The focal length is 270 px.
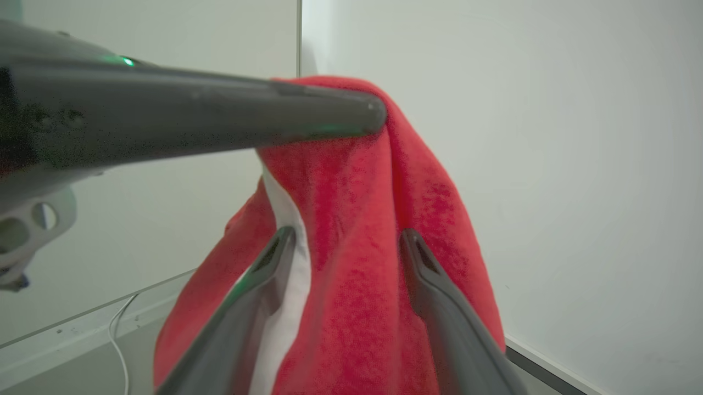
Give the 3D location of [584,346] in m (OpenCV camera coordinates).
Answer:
(0.376, 0.208, 0.414)

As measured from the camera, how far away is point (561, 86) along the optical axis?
1.198 ft

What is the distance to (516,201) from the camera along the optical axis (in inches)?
17.13

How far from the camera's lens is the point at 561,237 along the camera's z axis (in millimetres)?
410

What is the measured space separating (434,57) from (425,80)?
0.128ft

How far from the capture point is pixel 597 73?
335 millimetres

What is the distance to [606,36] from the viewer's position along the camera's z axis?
31.7 cm

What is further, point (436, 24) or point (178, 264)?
point (178, 264)

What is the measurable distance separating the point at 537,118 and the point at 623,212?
0.175 metres

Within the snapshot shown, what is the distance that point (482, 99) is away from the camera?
0.434 meters

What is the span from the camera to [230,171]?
0.572 meters

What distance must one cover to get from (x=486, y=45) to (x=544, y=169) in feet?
0.696

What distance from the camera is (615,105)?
0.330 meters

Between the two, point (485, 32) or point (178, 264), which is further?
point (178, 264)

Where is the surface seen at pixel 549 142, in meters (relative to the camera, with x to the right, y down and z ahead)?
(0.293, -0.111, 0.390)

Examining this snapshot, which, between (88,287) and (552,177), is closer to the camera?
(552,177)

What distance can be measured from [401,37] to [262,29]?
0.272 m

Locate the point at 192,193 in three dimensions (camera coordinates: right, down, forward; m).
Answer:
(-0.322, -0.049, 0.543)

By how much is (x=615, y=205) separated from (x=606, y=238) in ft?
0.162

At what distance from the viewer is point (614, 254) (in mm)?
368

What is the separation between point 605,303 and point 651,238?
0.375ft
